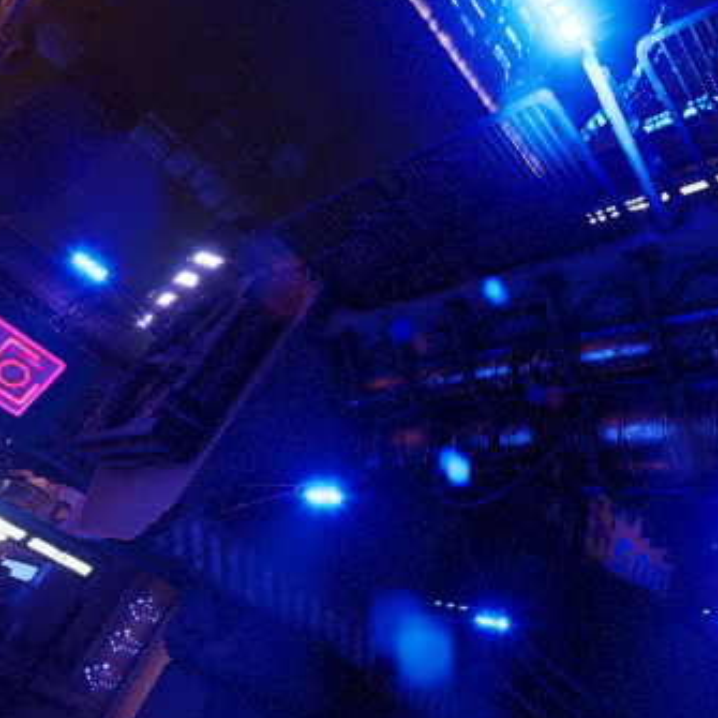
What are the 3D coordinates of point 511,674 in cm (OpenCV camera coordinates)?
(412, 835, 1761)

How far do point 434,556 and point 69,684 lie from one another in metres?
20.7

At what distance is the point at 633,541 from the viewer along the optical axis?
24220 millimetres

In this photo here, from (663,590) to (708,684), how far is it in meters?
3.97

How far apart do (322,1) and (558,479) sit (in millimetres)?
82461

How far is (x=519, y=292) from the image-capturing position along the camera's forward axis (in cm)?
1023

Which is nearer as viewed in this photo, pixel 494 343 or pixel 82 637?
pixel 494 343

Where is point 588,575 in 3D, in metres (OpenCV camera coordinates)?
(6.84, 6.41, 19.28)

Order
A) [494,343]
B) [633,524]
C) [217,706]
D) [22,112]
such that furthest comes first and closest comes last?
[22,112]
[633,524]
[217,706]
[494,343]

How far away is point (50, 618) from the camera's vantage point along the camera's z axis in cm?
2959

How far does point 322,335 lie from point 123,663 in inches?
905

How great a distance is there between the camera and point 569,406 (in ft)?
34.4

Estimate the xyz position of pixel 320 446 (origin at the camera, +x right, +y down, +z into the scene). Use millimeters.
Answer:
(-635, 1765, 13994)

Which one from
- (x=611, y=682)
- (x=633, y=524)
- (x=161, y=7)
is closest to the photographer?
(x=611, y=682)

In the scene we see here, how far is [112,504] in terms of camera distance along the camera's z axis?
1438 cm

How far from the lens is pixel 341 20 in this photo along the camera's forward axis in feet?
268

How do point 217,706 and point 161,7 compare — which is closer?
point 217,706

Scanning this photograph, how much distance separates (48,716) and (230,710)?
19221mm

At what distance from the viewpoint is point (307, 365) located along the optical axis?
14075 millimetres

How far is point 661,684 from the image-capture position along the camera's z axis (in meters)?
20.0

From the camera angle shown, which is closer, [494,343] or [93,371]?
[494,343]

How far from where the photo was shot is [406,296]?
1236cm

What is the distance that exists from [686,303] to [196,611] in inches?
437
